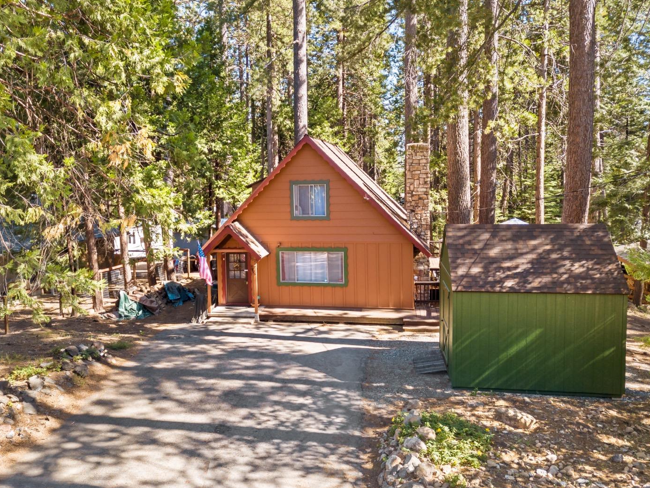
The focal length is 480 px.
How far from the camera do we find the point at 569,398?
970 centimetres

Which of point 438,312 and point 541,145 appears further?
point 541,145

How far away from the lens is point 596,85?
27.1 m

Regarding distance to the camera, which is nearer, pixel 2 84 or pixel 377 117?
pixel 2 84

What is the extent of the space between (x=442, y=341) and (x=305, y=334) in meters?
4.74

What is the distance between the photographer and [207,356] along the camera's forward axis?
12.9 m

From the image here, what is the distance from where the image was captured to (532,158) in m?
41.5

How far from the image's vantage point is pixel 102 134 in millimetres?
9983

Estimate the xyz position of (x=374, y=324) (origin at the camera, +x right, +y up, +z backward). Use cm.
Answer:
(168, -274, -1627)

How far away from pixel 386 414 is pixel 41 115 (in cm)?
982

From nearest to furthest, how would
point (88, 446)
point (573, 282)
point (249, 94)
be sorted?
point (88, 446) < point (573, 282) < point (249, 94)

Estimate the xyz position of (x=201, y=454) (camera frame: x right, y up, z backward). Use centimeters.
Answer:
(-208, -353, -800)

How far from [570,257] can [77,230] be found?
1589 centimetres

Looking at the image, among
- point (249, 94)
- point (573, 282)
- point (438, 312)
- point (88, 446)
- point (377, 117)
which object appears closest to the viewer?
point (88, 446)

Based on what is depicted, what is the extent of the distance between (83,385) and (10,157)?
17.3 feet

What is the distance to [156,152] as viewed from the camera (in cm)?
1882

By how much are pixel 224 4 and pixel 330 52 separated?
9658 millimetres

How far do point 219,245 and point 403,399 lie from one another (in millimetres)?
9868

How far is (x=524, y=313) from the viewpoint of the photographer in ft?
32.6

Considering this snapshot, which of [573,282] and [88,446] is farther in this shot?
[573,282]

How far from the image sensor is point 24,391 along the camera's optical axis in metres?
9.59

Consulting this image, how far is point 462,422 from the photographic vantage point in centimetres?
824

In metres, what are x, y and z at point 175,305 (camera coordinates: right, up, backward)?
(-6.25, -2.55, -19.95)
